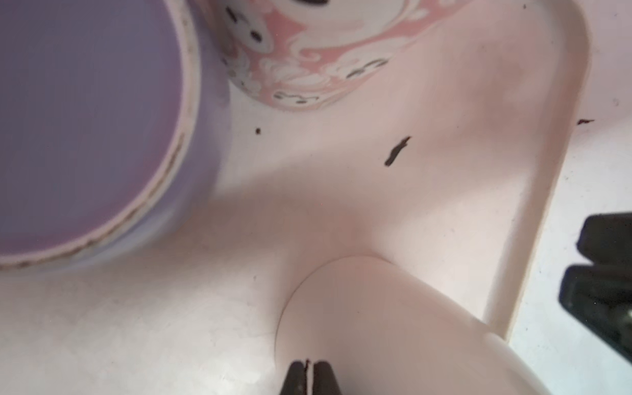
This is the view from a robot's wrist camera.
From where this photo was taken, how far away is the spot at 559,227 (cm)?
20.7 cm
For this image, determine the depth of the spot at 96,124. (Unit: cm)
6.7 cm
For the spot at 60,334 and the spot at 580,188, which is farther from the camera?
the spot at 580,188
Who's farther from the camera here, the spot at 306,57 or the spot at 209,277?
the spot at 209,277
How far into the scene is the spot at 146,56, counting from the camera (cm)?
6.8 cm
